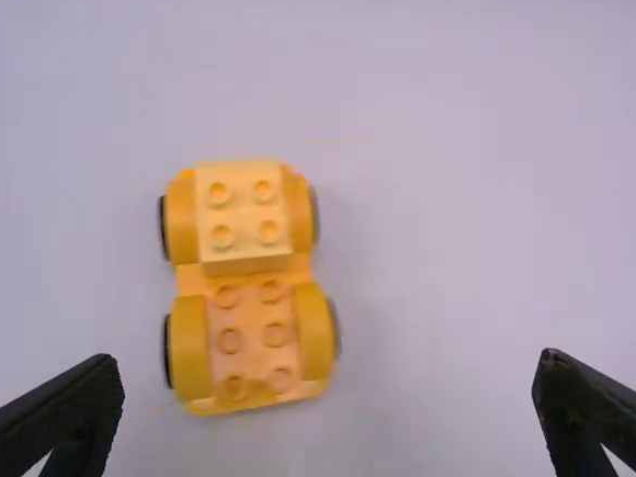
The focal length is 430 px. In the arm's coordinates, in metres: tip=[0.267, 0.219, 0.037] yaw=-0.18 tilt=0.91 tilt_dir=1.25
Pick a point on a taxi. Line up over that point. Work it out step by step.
Taxi: pixel (248, 288)
Where the gripper would land: (300, 391)
Offset right in the image ≈ -0.019 m
Offset up in the image ≈ 0.033 m
Image right, in the arm's axes = (cos(yaw), sin(yaw)) = (cos(-0.18), sin(-0.18)) = (0.984, -0.179)
Image up, in the arm's axes = (-sin(yaw), cos(yaw)) = (0.179, 0.984)
Move = offset right × image right + offset up × image up = -0.019 × (0.984, -0.179) + 0.033 × (0.179, 0.984) = (-0.013, 0.036) m
Goal = tip + move = (0.267, 0.219) + (-0.013, 0.036) = (0.254, 0.255) m
Distance to move = √((-0.013)² + 0.036²) = 0.038 m
Lined up before the move (within 0.02 m)? 0.038 ≥ 0.02, so no
